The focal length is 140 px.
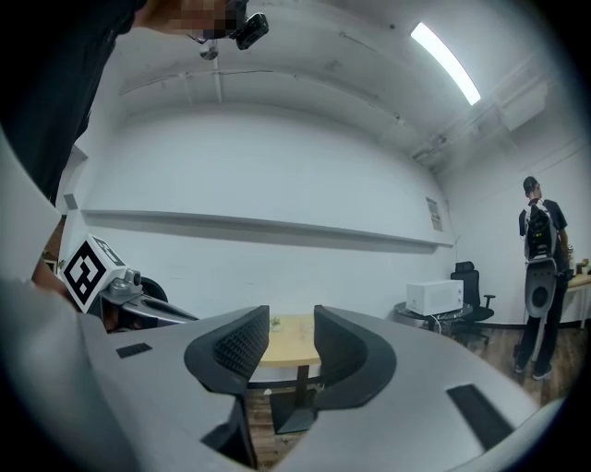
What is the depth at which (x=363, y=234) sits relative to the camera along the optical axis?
1.350 metres

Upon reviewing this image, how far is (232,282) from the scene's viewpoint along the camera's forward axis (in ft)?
3.353

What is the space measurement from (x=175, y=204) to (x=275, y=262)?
0.938m

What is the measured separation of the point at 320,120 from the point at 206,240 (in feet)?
6.148

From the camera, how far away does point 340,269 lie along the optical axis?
4.121 ft

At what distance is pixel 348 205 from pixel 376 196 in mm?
427

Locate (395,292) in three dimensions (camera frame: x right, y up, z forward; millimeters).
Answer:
(1167, -659, 1357)

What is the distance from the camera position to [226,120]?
1133mm

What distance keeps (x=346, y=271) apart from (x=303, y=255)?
0.457 m

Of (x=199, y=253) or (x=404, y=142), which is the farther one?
(x=404, y=142)

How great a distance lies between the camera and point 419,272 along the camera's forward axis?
1.517 metres

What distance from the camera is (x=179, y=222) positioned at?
1003 mm

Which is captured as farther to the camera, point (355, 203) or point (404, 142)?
point (404, 142)

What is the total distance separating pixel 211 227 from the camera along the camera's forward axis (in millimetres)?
1068

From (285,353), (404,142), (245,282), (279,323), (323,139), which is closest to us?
(285,353)

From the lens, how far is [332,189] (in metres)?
1.239

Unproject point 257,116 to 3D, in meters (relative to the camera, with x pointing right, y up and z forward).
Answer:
(-0.421, 1.320, 1.230)

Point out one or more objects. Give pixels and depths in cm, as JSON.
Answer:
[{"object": "table", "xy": [287, 336], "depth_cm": 68.5}]
